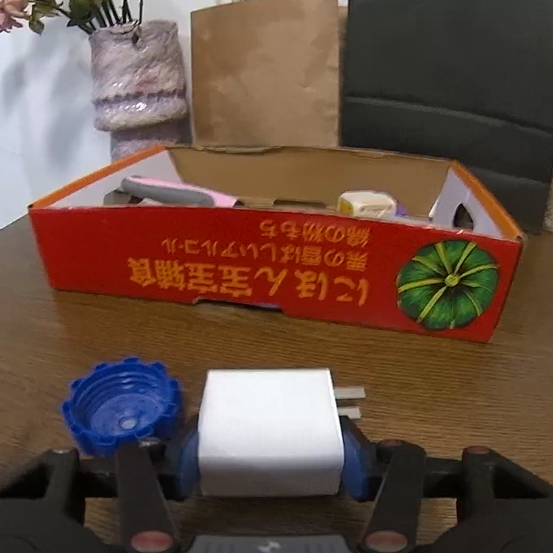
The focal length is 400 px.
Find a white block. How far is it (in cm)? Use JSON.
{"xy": [268, 425], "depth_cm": 12.5}
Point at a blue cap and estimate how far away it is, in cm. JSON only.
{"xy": [130, 399], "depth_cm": 17.2}
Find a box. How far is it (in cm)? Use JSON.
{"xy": [435, 273], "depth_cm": 20.4}
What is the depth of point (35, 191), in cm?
67.1
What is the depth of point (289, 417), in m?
0.129
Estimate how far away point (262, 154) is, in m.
0.404
